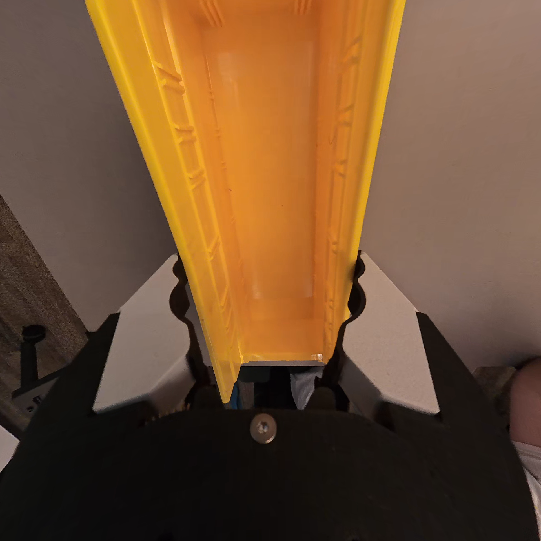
### What's the range from the camera to pixel (180, 358) (m)? Number only.
0.069

### From where the camera sits, does pixel (15, 323) lie nearer than the top yellow bin at (263, 164)?
nope

### Depth-wise, which is further back, pixel (335, 319) or pixel (38, 330)?
pixel (38, 330)

